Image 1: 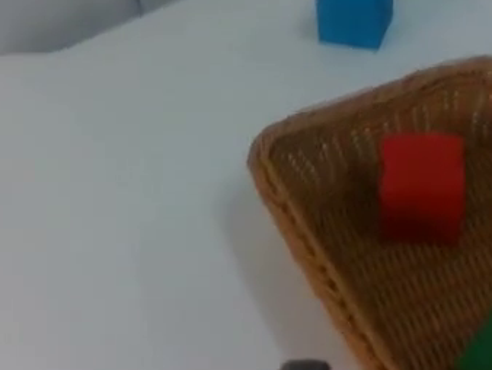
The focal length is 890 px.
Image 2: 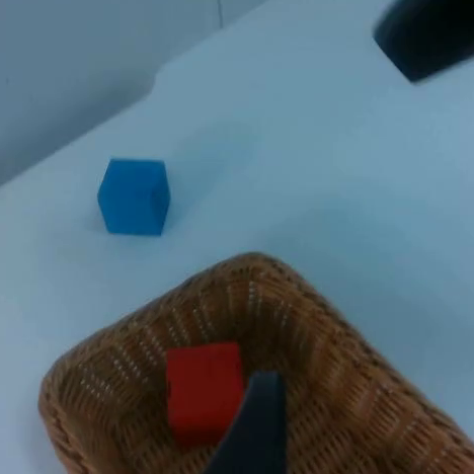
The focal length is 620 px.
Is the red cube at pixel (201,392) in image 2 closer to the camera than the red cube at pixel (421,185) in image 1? yes
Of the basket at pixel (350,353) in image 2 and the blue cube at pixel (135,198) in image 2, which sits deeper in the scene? the blue cube
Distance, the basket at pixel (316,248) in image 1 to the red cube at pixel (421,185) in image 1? approx. 7.7 cm
